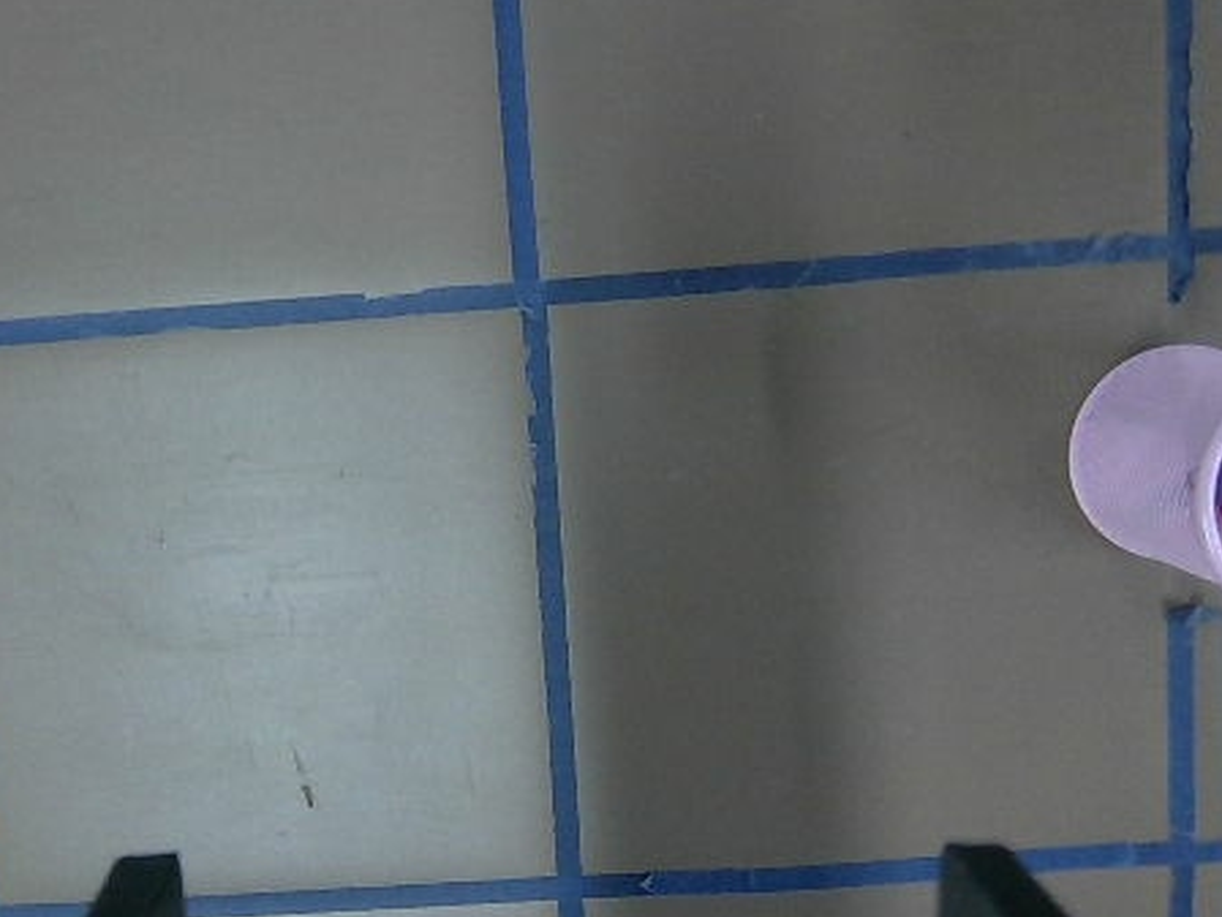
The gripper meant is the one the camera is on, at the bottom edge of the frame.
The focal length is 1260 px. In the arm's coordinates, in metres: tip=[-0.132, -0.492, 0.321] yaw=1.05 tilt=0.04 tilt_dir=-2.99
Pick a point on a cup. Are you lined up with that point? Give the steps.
Cup: pixel (1149, 482)
Where the gripper would land: (517, 502)
Error right in the picture ≈ 0.208 m
Error up in the picture ≈ 0.012 m
Picture right, in the arm's axes = (cos(yaw), sin(yaw)) = (cos(1.05), sin(1.05)) = (0.498, 0.867)
Picture up, in the arm's axes = (-sin(yaw), cos(yaw)) = (-0.867, 0.498)
Move = error right · picture right + error up · picture up = 0.208 · (0.498, 0.867) + 0.012 · (-0.867, 0.498) = (0.093, 0.186) m
Goal = tip + move = (-0.132, -0.492) + (0.093, 0.186) = (-0.039, -0.306) m
Distance to move = √(0.093² + 0.186²) = 0.208 m
Lined up (within 0.02 m)? 0.208 ≥ 0.02, so no
